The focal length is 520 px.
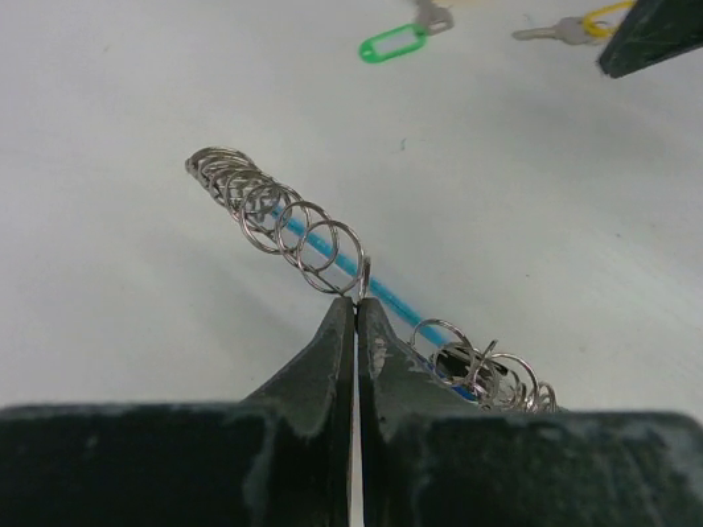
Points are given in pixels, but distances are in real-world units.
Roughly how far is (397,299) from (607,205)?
5.18 inches

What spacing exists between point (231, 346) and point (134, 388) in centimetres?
5.6

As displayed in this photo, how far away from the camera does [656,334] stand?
0.256 m

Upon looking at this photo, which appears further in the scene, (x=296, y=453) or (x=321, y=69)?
(x=321, y=69)

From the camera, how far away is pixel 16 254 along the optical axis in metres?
0.321

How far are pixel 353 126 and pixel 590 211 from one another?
0.153 metres

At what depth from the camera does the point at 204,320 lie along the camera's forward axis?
0.289 m

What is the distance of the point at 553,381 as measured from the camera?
0.833 feet

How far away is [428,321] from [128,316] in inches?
6.63

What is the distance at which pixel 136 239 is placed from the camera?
315 millimetres

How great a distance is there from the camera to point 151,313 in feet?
0.965

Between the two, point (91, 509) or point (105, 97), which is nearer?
point (91, 509)

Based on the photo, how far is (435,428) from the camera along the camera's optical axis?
0.033m

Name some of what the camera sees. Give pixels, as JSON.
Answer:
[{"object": "blue sleeve", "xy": [377, 289]}]

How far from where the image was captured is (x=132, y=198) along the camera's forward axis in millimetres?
328

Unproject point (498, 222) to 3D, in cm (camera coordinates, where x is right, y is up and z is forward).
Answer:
(8.4, 2.3, 29.1)

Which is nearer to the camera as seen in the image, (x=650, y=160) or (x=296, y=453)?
(x=296, y=453)

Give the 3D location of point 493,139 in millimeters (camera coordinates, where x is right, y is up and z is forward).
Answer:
(88, 77, 314)
